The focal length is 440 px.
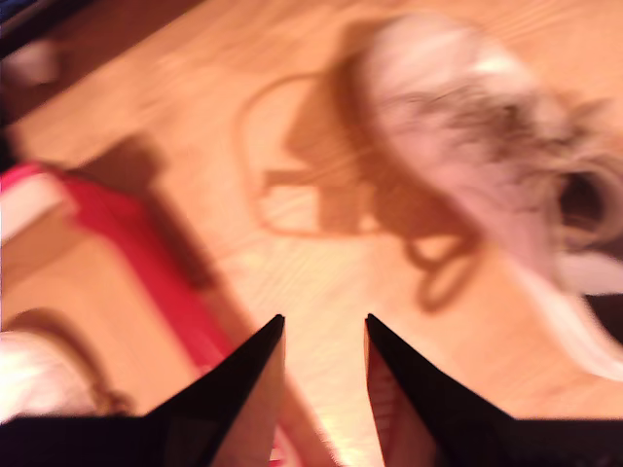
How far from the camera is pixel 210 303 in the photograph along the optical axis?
327 millimetres

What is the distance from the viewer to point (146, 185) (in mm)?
345

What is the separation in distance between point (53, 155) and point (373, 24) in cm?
27.3

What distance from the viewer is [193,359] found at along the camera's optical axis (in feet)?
0.82

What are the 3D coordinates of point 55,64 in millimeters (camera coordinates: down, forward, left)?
(-139, 365, 214)

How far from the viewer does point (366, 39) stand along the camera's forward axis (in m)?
0.34

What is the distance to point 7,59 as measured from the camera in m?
0.34

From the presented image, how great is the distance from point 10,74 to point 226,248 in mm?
242

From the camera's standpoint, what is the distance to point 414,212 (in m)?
0.32

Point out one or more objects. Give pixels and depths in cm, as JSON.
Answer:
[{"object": "box", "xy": [146, 253], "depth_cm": 27.7}]

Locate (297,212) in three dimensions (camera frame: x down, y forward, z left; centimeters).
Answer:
(-1.5, 32.8, 1.5)

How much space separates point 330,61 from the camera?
13.39 inches

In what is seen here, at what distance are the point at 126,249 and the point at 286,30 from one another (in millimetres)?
209

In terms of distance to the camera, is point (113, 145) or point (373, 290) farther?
point (113, 145)

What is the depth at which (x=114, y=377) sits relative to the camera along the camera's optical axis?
329 millimetres

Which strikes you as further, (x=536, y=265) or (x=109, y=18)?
(x=109, y=18)

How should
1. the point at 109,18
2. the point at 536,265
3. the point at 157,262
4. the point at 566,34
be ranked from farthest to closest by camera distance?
the point at 109,18 → the point at 566,34 → the point at 157,262 → the point at 536,265

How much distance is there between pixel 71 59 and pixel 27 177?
177 millimetres
